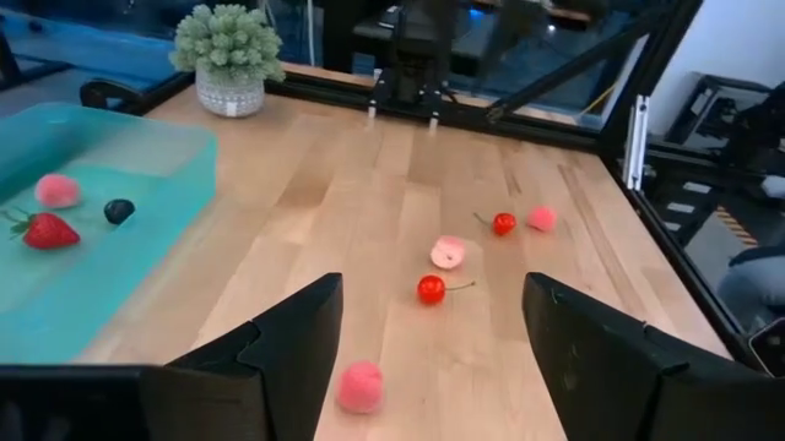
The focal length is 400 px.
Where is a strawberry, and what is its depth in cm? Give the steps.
Position in the image: (50, 234)
Edge pixels: (42, 213), (42, 249)
Span in the image = 249 - 213 = 36 px
Physical span: about 3.0 cm
Depth = focal length * physical span / span in the image = 400 * 3.0 / 36 = 33.3 cm
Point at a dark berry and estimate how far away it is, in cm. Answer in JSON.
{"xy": [118, 208], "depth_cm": 36.9}
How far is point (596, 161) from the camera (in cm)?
68.5
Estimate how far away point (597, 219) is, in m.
0.531
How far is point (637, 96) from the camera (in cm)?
64.1
